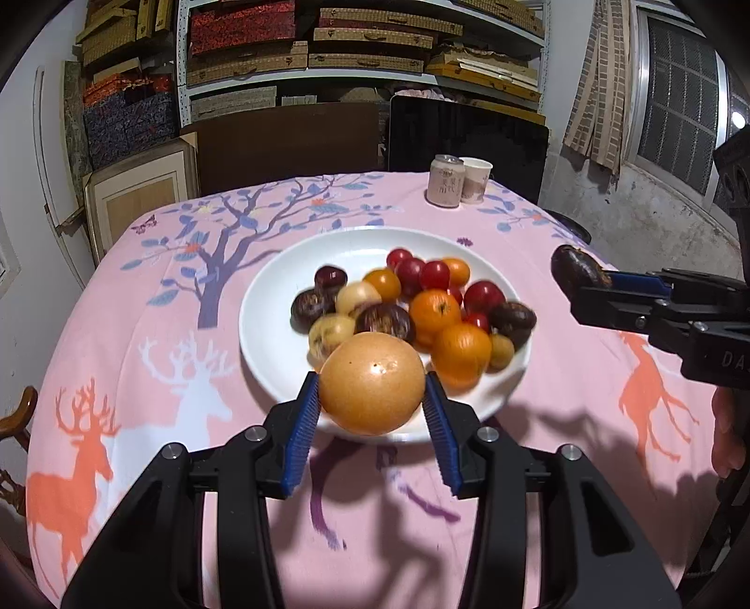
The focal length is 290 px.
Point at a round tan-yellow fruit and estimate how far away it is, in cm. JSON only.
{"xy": [372, 381], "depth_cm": 10.1}
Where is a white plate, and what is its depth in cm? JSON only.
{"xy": [272, 323], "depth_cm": 24.6}
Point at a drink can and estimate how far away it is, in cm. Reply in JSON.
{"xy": [446, 180], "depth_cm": 46.3}
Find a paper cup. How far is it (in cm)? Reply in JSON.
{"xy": [476, 178], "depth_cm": 48.4}
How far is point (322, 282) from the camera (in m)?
0.274
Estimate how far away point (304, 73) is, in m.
0.906
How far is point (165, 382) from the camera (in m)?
0.199
